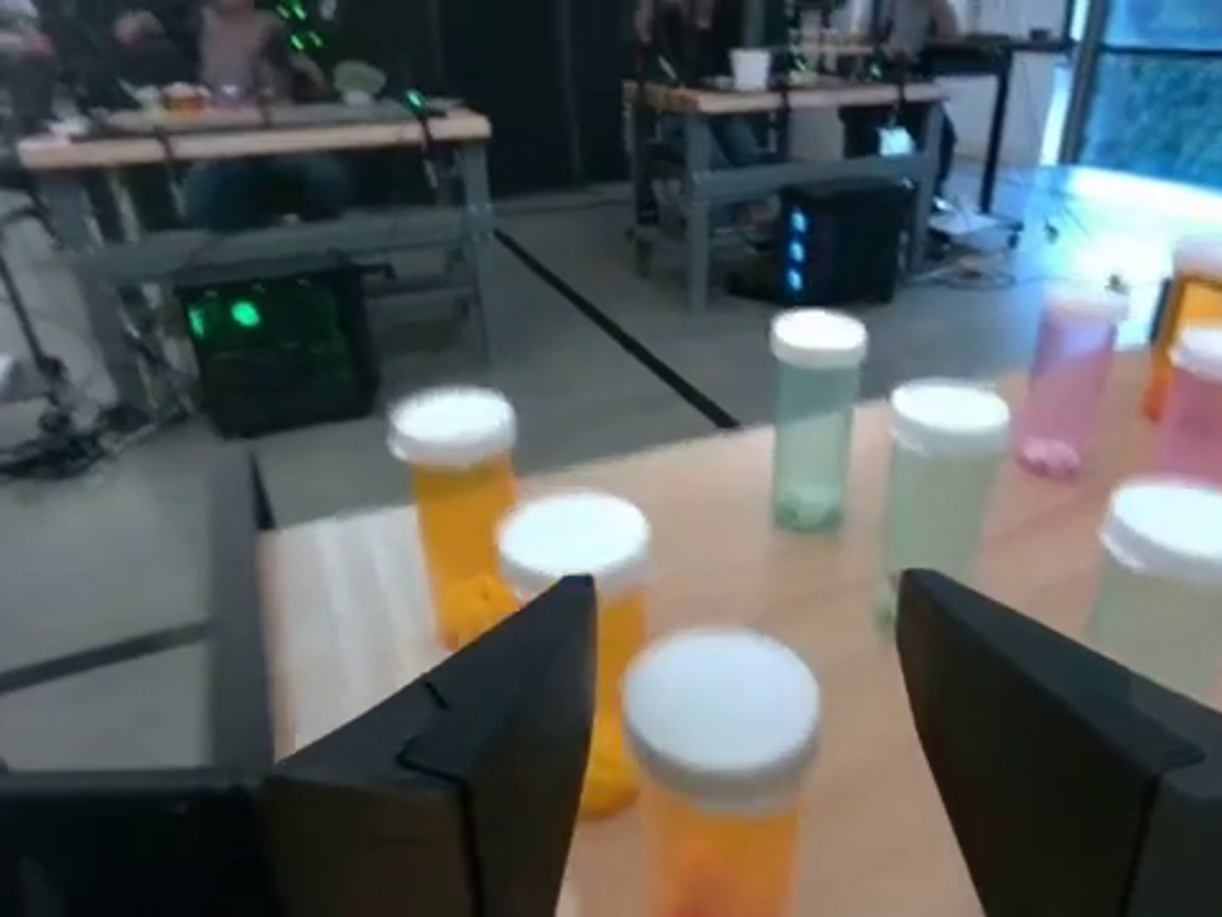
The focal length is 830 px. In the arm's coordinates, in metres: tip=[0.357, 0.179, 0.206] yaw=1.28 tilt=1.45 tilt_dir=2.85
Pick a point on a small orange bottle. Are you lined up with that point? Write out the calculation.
Small orange bottle: at (721, 691)
Going straight down, the gripper lands at: (742, 657)
Offset right in the image ≈ -0.003 m
Offset up in the image ≈ -0.004 m
Image right, in the arm's axes = (cos(yaw), sin(yaw)) = (cos(1.28), sin(1.28)) = (0.287, 0.958)
Image up, in the arm's axes = (-sin(yaw), cos(yaw)) = (-0.958, 0.287)
Move = offset right * image right + offset up * image up = -0.003 * (0.287, 0.958) + (-0.004) * (-0.958, 0.287) = (0.003, -0.004) m
Target = tip + move = (0.357, 0.179) + (0.003, -0.004) = (0.360, 0.175) m
Distance to move = sqrt(0.003^2 + (-0.004)^2) = 0.005 m
Lined up (within 0.02 m)? 0.005 < 0.02, so yes
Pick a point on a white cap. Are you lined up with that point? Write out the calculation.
White cap: at (1190, 533)
Going straight down, the gripper lands at: (742, 657)
Offset right in the image ≈ 0.081 m
Offset up in the image ≈ 0.035 m
Image right, in the arm's axes = (cos(yaw), sin(yaw)) = (cos(1.28), sin(1.28)) = (0.287, 0.958)
Image up, in the arm's axes = (-sin(yaw), cos(yaw)) = (-0.958, 0.287)
Move = offset right * image right + offset up * image up = 0.081 * (0.287, 0.958) + 0.035 * (-0.958, 0.287) = (-0.010, 0.088) m
Target = tip + move = (0.357, 0.179) + (-0.010, 0.088) = (0.347, 0.267) m
Distance to move = sqrt((-0.010)^2 + 0.088^2) = 0.089 m
Lined up (within 0.02 m)? 0.089 >= 0.02, so no
